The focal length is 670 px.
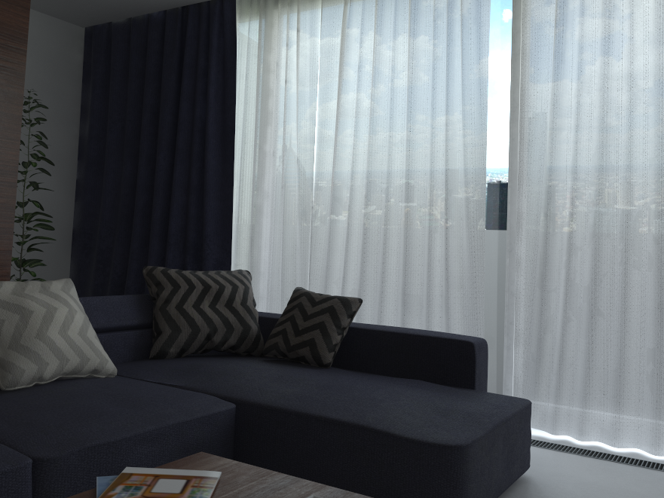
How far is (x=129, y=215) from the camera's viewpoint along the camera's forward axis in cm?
492

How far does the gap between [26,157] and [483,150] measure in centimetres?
334

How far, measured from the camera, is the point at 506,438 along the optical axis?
2457mm

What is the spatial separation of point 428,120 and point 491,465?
2.09m

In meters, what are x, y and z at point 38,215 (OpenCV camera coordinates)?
(-2.20, -0.25, 4.97)

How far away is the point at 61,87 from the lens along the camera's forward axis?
507cm

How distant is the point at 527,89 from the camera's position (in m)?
3.40

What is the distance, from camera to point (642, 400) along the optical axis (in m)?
3.15

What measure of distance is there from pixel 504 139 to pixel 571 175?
476 millimetres

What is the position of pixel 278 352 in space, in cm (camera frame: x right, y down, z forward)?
(-25, 49, 320)

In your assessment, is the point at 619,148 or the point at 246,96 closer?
the point at 619,148

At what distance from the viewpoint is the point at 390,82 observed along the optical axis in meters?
3.87

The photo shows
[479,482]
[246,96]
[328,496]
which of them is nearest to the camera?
[328,496]

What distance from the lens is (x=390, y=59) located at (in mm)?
3915

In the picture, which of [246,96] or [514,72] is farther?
[246,96]

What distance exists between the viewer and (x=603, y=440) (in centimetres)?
322

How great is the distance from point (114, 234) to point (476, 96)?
2.88m

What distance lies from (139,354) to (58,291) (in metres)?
0.63

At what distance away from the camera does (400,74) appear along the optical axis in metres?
3.87

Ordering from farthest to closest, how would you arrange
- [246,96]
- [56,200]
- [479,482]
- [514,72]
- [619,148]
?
[56,200]
[246,96]
[514,72]
[619,148]
[479,482]

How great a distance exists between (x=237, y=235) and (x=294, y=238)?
436mm

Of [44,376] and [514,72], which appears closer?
[44,376]

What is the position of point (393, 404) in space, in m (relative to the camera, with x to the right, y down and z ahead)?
(0.22, 0.56, 2.45)
